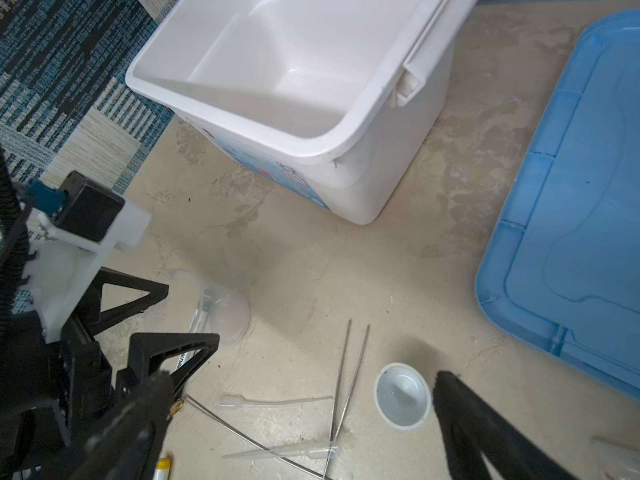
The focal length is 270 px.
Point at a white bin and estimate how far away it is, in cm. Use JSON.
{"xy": [311, 85], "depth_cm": 42.9}
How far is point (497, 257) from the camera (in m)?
0.253
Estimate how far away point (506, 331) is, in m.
0.222
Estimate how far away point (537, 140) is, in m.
0.273
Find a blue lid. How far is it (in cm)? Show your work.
Position in the image: (593, 225)
Opposite edges: (583, 33), (583, 371)
Apparent size = 371 - 33 = 338 px
Physical size ≈ 31.4 cm
Depth = focal length · physical size / apparent size = 270 · 31.4 / 338 = 25.1 cm
